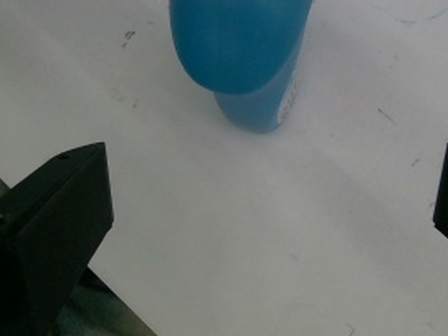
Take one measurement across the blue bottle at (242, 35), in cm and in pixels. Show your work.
Real size ≈ 4.7 cm
Endpoints: (172, 35), (301, 35)
Apparent size = 301 - 172 = 129 px
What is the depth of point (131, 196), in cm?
28.7
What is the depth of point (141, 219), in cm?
28.4
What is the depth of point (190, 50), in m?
0.129
